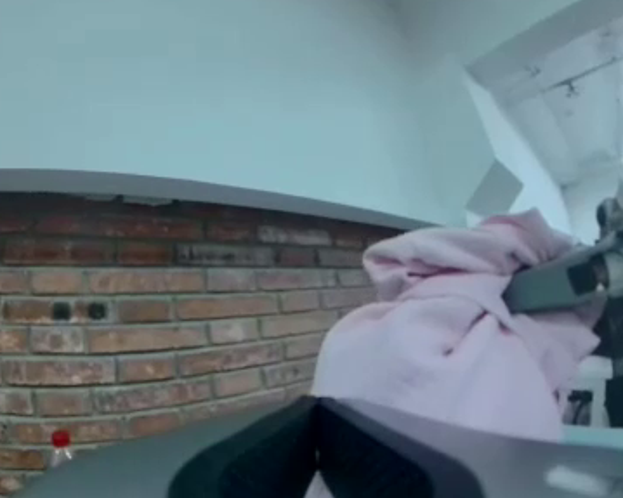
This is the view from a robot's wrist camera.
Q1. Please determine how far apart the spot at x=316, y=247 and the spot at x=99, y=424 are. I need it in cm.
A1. 65.8

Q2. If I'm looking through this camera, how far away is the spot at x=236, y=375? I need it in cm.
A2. 53.0

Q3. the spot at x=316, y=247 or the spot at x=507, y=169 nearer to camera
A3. spot at x=316, y=247

